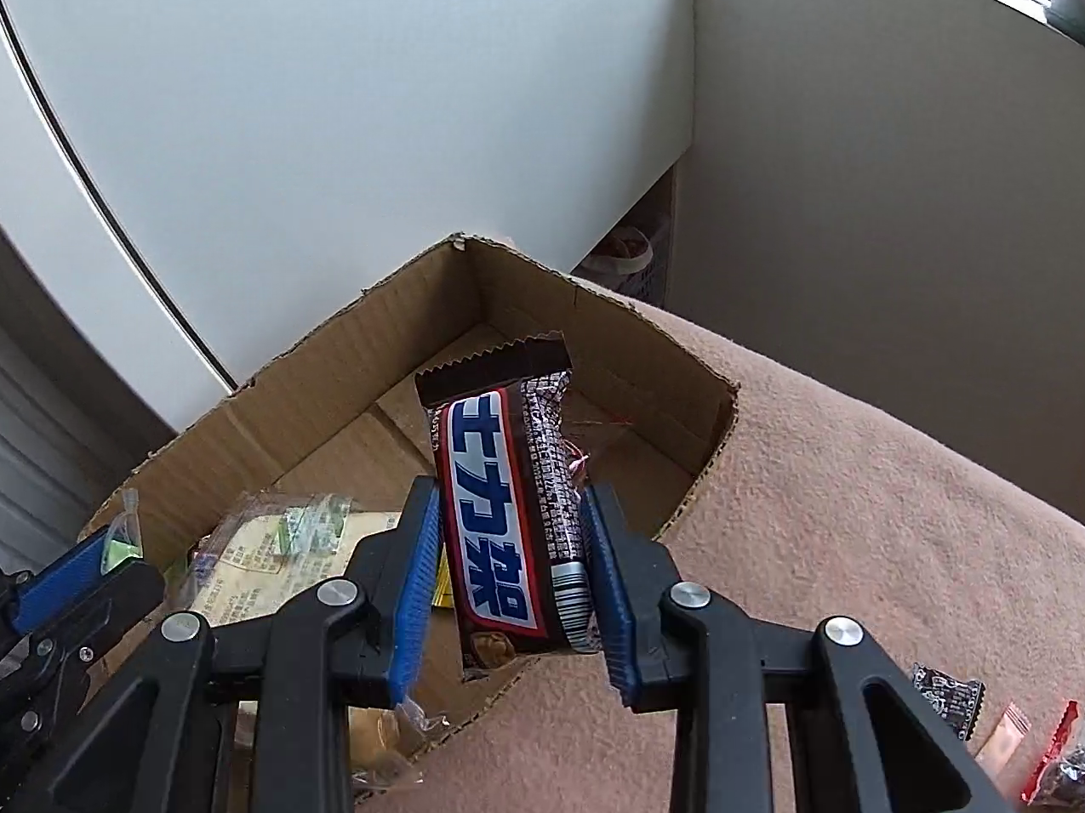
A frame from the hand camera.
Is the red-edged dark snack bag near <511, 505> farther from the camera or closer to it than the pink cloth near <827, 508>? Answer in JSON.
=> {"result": "closer"}
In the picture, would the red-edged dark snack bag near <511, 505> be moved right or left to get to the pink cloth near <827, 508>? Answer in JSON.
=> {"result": "right"}
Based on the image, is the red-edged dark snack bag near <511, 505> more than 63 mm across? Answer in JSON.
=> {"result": false}
